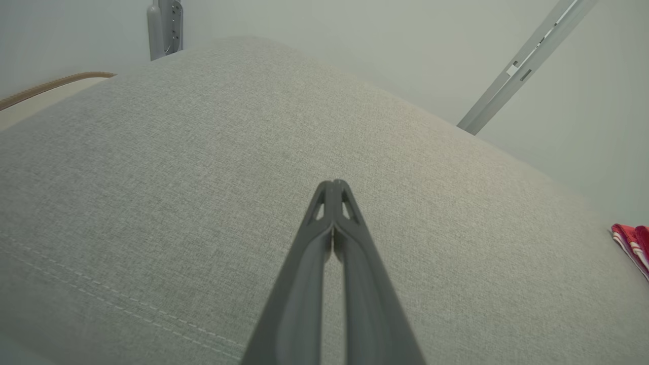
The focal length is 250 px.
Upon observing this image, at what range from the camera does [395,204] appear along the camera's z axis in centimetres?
25.2

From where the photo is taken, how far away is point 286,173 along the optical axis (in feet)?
0.756

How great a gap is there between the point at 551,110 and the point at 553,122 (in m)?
0.043

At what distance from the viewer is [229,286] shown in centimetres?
16.5

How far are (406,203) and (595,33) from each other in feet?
2.573

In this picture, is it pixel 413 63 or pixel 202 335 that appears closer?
pixel 202 335

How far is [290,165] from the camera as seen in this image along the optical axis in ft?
0.779

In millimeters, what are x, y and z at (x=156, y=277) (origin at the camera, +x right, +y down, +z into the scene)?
(-107, 66, 155)

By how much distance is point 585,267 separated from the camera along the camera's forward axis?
300 mm

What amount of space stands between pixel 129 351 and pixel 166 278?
49 mm

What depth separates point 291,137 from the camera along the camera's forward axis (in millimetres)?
265

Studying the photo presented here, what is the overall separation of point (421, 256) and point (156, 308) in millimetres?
205

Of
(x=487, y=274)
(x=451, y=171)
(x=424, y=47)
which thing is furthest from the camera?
(x=424, y=47)

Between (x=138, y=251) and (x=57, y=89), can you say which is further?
(x=57, y=89)

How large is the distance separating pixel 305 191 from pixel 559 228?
37.3cm

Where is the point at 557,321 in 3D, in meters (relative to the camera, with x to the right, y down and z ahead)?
(0.228, 0.144, 0.229)

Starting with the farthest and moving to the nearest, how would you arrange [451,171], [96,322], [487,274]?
[451,171] > [487,274] > [96,322]

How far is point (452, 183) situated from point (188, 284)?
29.7cm

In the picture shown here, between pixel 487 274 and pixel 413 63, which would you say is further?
pixel 413 63

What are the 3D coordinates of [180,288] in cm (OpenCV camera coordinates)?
(-9.2, 7.3, 15.6)

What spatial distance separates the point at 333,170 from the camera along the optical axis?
0.253 meters

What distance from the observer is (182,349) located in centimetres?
14.7

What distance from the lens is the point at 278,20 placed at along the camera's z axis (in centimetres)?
73.6
